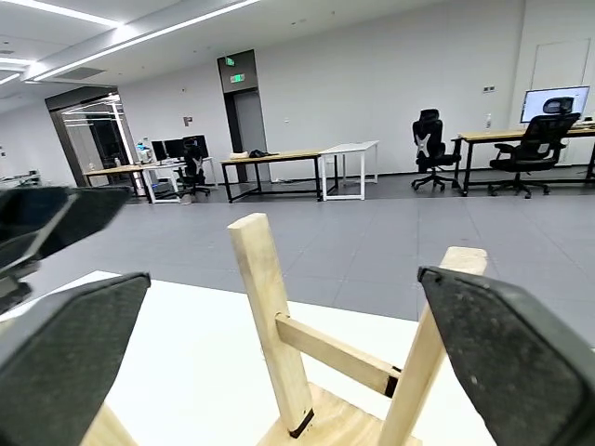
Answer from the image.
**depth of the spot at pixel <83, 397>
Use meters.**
roughly 0.064 m

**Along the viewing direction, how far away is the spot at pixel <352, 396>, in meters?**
roughly 0.311 m

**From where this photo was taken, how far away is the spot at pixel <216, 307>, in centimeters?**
roughly 52.5 cm

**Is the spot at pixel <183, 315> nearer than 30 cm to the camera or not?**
no

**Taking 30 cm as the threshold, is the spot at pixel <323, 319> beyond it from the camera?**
yes

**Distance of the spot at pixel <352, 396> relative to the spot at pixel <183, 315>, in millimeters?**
roughly 338 mm

